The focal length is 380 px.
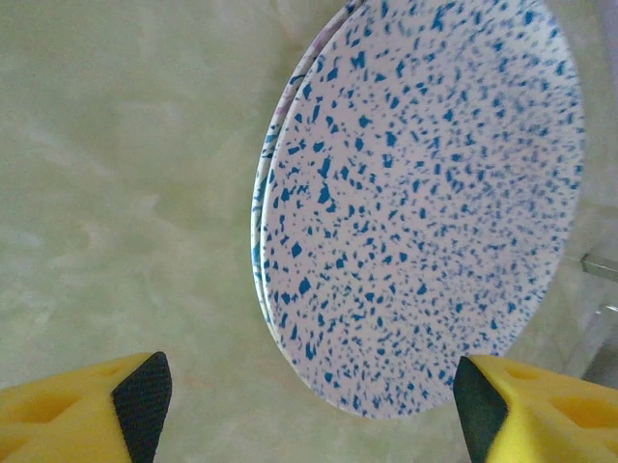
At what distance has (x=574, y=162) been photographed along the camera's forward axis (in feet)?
0.867

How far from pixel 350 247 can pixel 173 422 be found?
11.7 centimetres

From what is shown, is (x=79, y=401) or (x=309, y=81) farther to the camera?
(x=309, y=81)

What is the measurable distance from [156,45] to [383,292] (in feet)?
0.507

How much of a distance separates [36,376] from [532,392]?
0.535ft

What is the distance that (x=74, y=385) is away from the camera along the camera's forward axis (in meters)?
0.072

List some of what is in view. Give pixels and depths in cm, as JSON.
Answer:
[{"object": "bench", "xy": [116, 174], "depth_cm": 13.9}, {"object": "blue-speckled plate", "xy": [425, 194], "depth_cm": 20.2}]

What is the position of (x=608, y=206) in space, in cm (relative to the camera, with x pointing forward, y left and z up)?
(35.4, -28.2, 2.3)

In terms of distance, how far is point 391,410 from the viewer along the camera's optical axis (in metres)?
0.227

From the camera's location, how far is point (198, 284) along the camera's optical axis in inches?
6.52

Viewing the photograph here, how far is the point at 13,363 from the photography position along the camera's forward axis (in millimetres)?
137

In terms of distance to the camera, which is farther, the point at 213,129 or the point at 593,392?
the point at 213,129

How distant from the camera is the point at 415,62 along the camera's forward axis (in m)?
0.176

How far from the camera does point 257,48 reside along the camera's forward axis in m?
0.155

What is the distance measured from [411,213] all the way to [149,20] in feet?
0.478

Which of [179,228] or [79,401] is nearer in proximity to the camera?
[79,401]

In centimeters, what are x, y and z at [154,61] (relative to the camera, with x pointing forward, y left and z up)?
(13.7, 5.6, 6.2)

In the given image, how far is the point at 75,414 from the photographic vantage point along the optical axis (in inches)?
2.47
